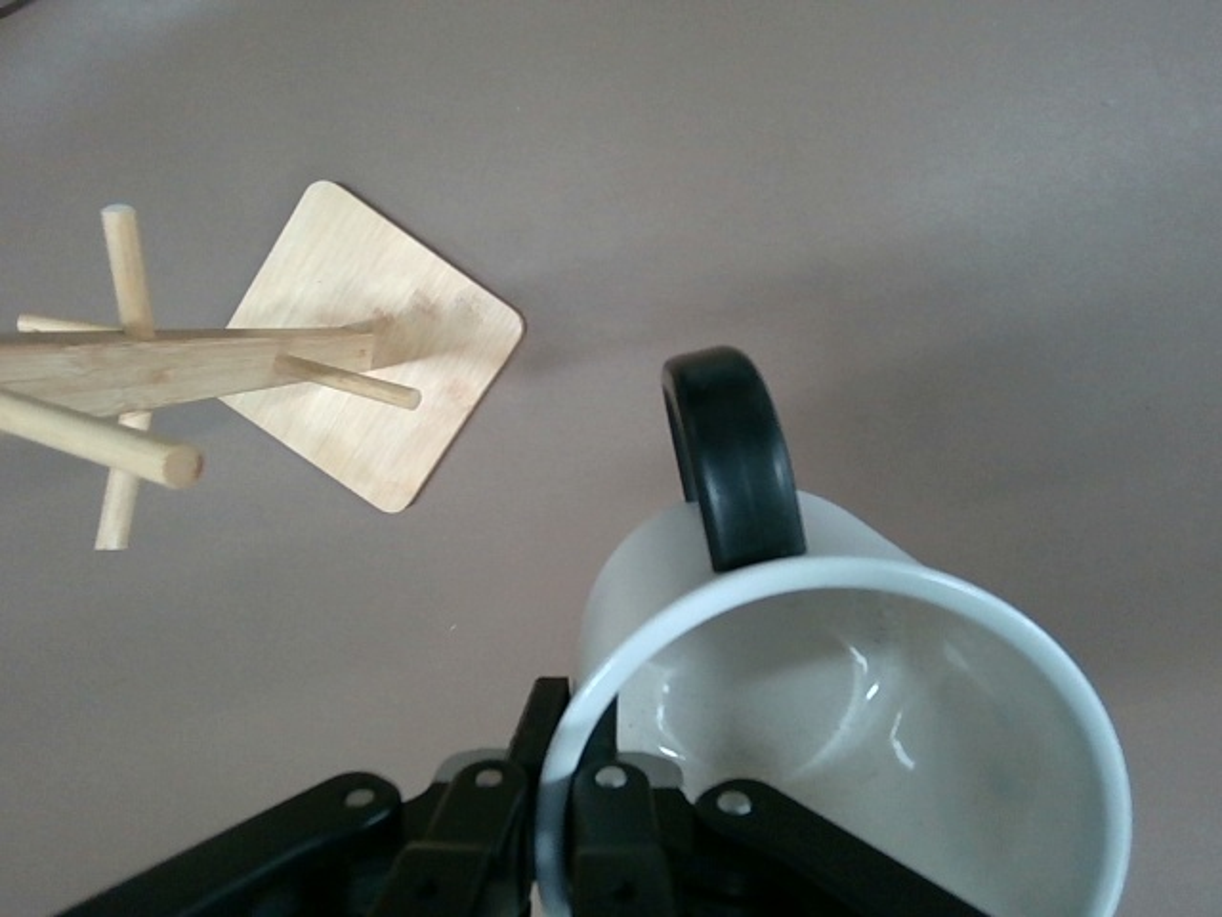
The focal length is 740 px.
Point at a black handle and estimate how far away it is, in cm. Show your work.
Pixel: (734, 455)
Opposite edges: (707, 351), (757, 563)
Span in pixels = √((757 - 707)² + (563 - 351)²) = 218 px
Real span ≈ 3.6 cm
Depth = focal length · real span / span in pixels = 740 · 3.6 / 218 = 12.2 cm
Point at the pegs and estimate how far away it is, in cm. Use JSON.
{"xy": [354, 386], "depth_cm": 33.7}
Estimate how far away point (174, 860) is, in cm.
9.7
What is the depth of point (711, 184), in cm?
46.0
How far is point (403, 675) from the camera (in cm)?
53.0
